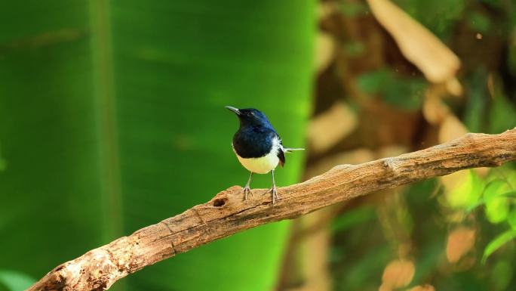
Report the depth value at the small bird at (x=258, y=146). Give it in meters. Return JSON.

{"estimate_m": 1.358}

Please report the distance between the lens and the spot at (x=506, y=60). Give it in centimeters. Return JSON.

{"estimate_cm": 192.0}

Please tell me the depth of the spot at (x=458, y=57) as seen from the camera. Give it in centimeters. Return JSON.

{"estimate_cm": 190.6}

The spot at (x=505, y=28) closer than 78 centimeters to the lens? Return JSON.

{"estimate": false}

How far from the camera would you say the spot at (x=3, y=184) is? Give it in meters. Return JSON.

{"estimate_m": 1.832}

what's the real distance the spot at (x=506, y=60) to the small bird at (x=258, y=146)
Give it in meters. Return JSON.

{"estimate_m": 0.736}

